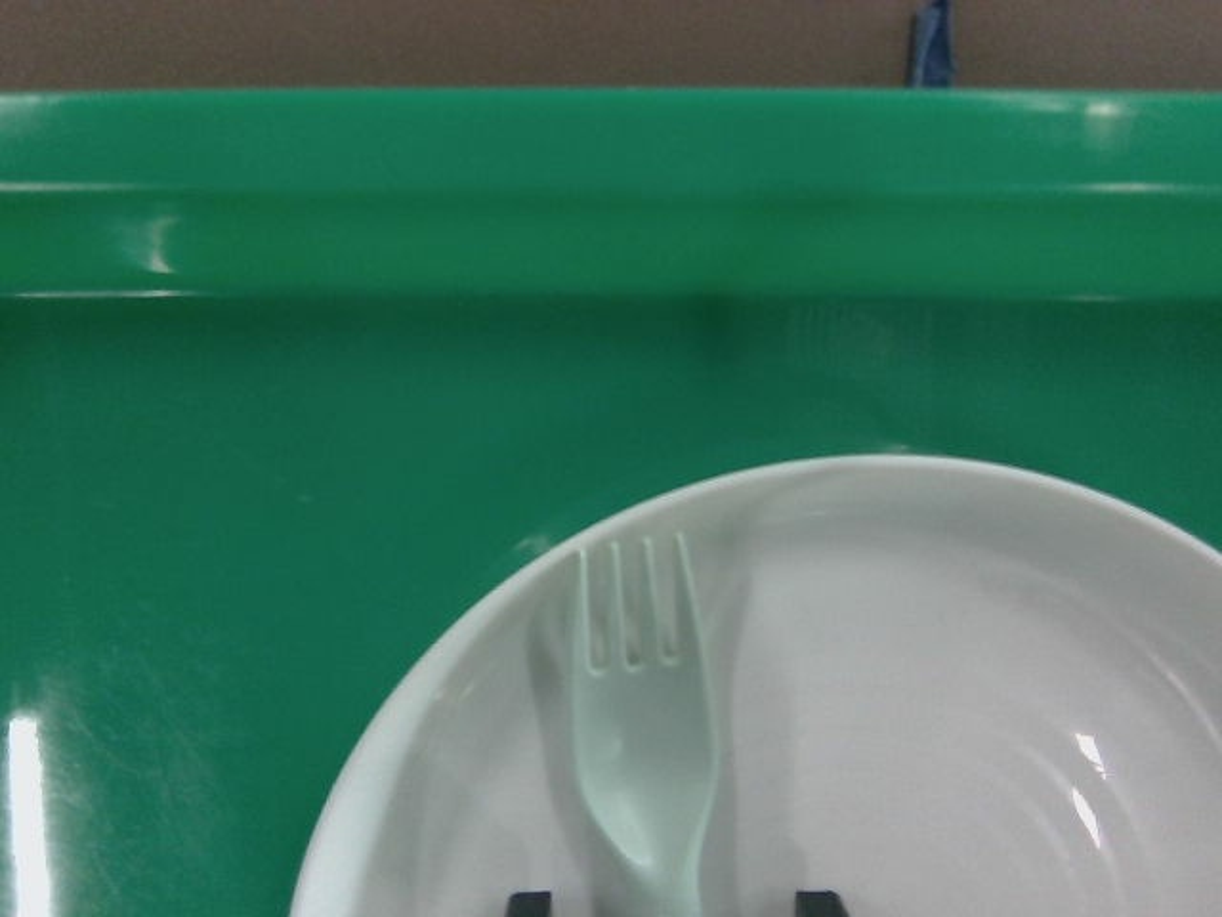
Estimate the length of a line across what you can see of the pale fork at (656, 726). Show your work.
Actual span: about 2.4 cm
Endpoints: (569, 734), (711, 722)
Span in pixels = sqrt((711 - 569)^2 + (734 - 722)^2) = 143 px
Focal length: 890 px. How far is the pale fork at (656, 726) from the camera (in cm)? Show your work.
Distance from the camera = focal length * actual span / span in pixels = 890 * 2.4 / 143 = 14.9 cm
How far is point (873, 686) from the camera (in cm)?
15.2
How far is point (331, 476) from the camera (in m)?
0.153
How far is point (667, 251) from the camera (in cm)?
14.3
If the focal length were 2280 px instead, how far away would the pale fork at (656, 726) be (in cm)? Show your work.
Distance from the camera = focal length * actual span / span in pixels = 2280 * 2.4 / 143 = 38.3 cm
